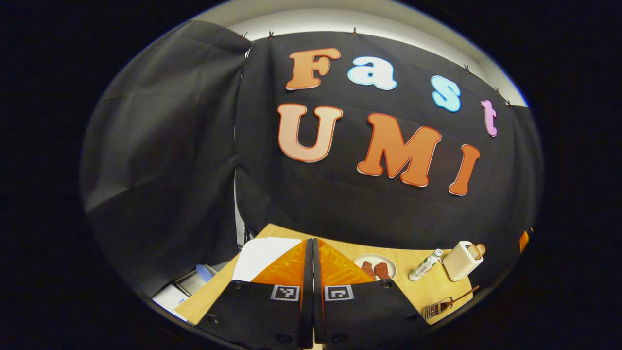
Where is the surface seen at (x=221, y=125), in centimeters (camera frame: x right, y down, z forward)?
(-47.2, -31.6, 68.6)

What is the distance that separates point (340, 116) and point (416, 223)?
686 millimetres

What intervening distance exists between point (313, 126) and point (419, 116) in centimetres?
48.6

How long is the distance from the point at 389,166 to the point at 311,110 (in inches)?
17.81

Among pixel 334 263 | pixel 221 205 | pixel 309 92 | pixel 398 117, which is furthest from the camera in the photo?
pixel 221 205

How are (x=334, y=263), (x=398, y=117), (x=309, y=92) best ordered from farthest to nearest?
(x=309, y=92) > (x=398, y=117) > (x=334, y=263)

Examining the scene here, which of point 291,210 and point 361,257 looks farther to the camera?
point 291,210

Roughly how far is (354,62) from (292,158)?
2.081 ft

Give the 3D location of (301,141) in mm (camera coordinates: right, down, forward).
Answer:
(-43, -195, 717)

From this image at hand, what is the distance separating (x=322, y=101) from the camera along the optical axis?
62.7 cm

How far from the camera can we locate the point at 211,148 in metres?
0.658

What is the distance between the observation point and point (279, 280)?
78 mm

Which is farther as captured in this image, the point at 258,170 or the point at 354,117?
the point at 258,170

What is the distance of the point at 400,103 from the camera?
20.08 inches

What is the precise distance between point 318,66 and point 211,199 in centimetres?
95.6

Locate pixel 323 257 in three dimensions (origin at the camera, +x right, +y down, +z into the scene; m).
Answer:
(0.010, 0.073, 0.109)

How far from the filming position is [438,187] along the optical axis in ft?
1.739

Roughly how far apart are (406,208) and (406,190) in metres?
0.104

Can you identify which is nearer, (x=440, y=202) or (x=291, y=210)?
(x=440, y=202)

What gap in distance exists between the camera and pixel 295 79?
0.633 meters

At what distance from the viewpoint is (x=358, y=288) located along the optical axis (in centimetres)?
6.1

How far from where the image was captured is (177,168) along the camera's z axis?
18.91 inches

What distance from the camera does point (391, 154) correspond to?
0.586 metres
